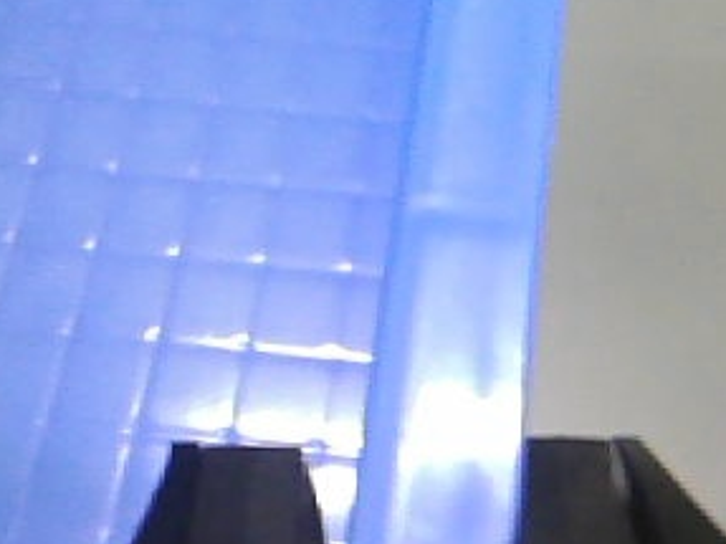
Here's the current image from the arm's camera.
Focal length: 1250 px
Tell me the distance from the viewpoint to the blue bin at pixel (469, 74). Answer in millimeters. 169 mm
What distance is the spot at pixel (213, 178) from the camera at? Answer in millimeters. 306 mm
I'd like the distance from the camera to the spot at pixel (142, 299). Answer in millimeters. 292 mm
In this picture, how far from the camera is the spot at pixel (211, 117)? Answer in millimeters. 312 mm
How far is the spot at pixel (39, 188) from where the picture was taken? Answer in millimeters. 306 mm
The blue bin at pixel (469, 74) and the spot at pixel (213, 178): distance? Answer in millimeters. 147 mm
I'm checking: the spot at pixel (226, 459) further than 200 mm from the camera? no
